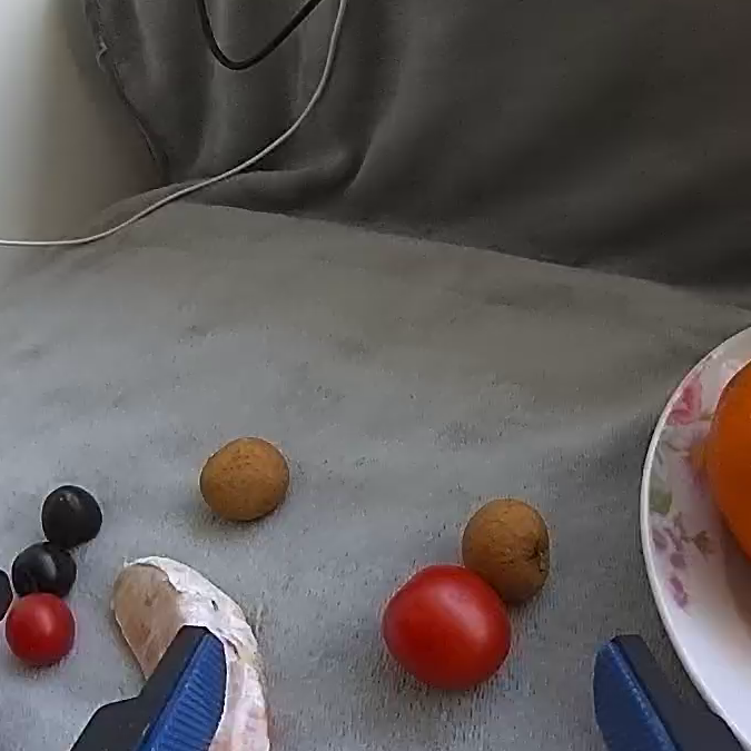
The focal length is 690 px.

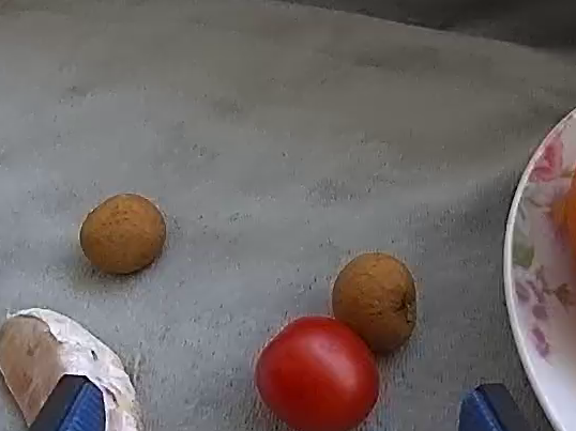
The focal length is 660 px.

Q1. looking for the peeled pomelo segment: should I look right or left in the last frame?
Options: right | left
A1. left

